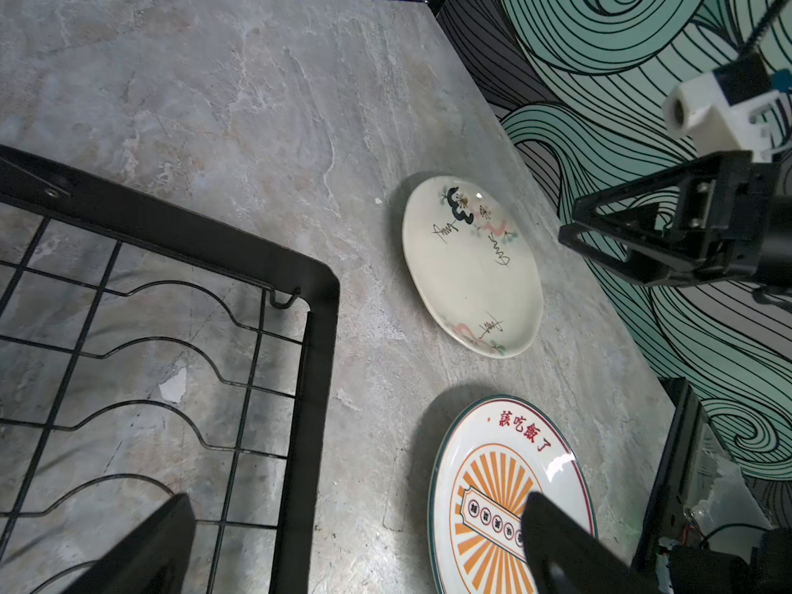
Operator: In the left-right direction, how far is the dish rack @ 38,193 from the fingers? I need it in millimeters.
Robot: Best guess: 163 millimeters to the left.
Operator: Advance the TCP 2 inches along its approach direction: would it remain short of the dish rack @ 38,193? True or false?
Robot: True.
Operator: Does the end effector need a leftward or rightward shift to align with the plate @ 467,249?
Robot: Hmm, right.
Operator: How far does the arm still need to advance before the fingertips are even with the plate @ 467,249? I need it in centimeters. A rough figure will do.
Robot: 31 centimeters.
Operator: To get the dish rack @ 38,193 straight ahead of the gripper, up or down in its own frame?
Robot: The gripper should go up.
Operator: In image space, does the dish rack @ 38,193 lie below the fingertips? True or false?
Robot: False.
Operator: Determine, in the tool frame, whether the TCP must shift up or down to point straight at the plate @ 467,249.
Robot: You'd move down.
